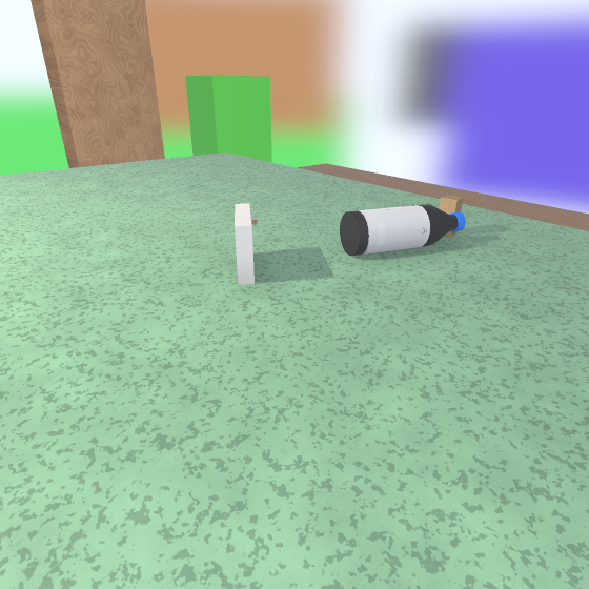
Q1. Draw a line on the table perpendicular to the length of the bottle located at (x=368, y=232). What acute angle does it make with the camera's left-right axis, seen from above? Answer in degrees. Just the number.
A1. 70

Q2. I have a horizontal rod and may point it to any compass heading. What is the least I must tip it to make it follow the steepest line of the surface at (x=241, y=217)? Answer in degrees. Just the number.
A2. 0

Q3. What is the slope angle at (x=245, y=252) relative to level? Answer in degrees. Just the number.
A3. 90

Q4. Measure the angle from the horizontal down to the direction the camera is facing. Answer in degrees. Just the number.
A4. 27

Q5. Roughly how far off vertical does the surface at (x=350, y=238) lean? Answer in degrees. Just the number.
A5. 0

